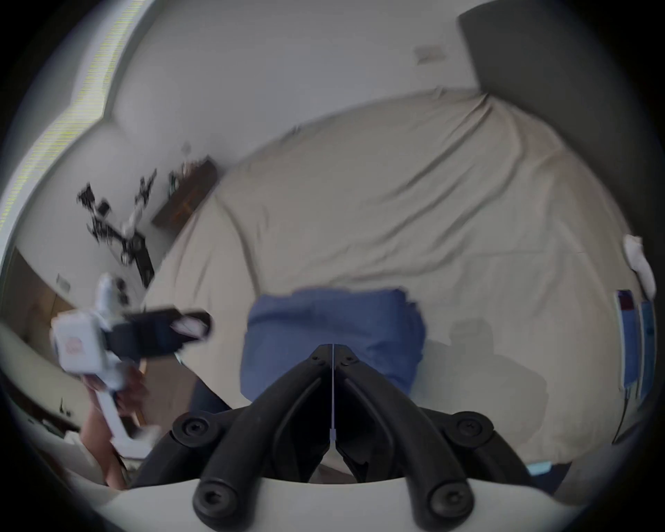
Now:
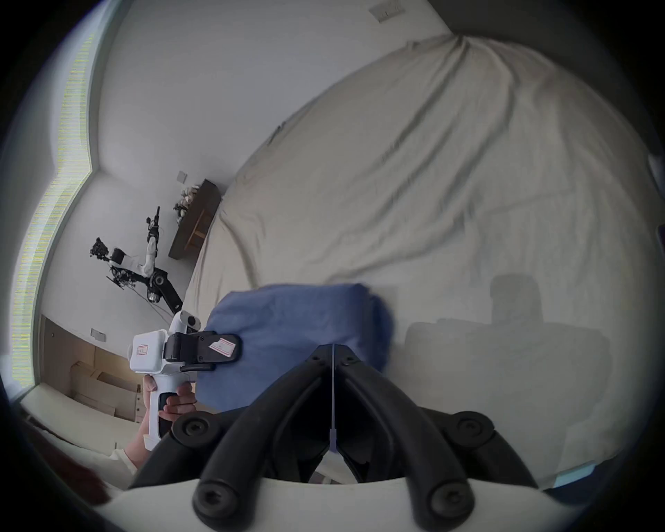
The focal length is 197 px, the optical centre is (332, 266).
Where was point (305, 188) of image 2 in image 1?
[317, 196]
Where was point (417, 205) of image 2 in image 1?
[419, 237]
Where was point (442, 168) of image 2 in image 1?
[444, 213]
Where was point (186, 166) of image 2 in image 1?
[193, 139]
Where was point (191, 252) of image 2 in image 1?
[175, 224]
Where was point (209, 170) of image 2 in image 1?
[214, 149]
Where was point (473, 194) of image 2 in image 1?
[464, 238]
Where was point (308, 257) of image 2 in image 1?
[314, 258]
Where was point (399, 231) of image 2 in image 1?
[401, 254]
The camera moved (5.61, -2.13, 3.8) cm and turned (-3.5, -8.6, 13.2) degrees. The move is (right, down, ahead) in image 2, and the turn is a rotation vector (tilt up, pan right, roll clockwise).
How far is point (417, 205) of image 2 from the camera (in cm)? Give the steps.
In image 1: (419, 237)
Lens distortion: too large to triangulate
Depth by eye ≈ 22.8 cm
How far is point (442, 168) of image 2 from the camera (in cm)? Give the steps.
In image 1: (444, 213)
Lens distortion: too large to triangulate
Depth by eye ≈ 21.9 cm
